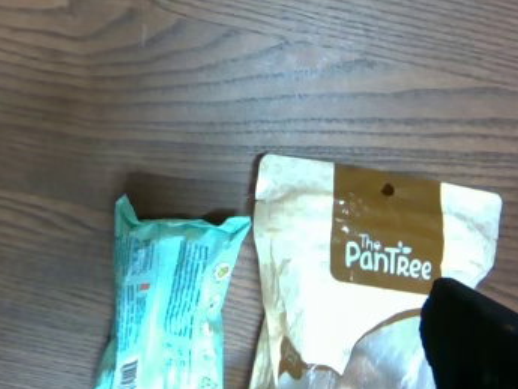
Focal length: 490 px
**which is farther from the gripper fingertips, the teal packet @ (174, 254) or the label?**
the label

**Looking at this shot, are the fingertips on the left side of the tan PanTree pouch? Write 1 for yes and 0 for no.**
1

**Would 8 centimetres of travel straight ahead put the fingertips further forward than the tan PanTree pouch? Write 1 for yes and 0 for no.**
0

